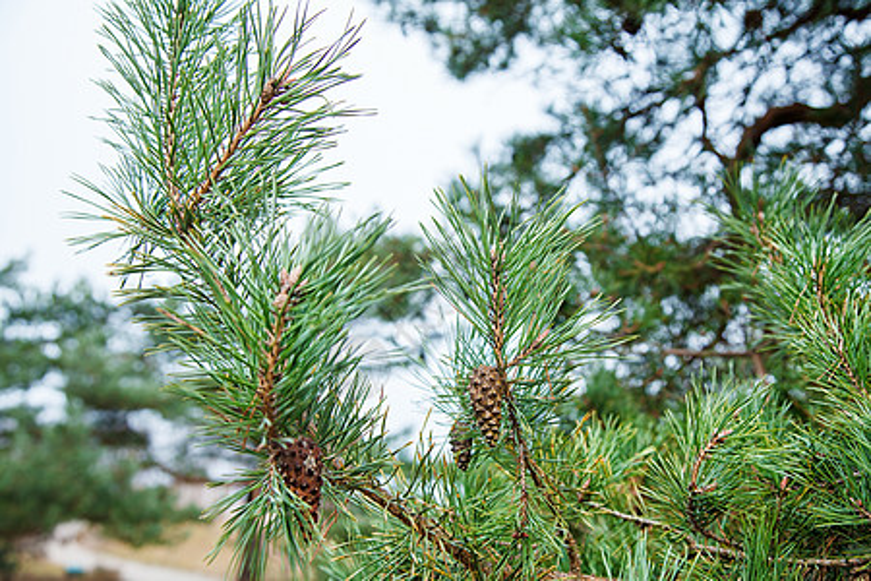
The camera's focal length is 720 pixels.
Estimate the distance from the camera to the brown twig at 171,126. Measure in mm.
442 mm
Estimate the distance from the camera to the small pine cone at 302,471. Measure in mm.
380 mm
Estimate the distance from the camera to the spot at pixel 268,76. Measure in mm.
457 mm
